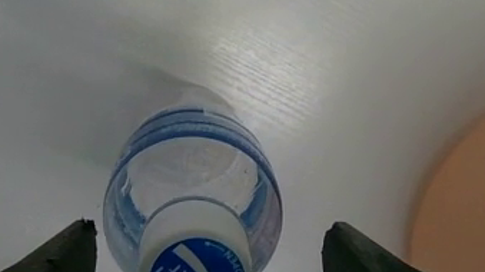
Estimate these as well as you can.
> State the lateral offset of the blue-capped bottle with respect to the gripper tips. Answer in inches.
Left: 0.2 inches.
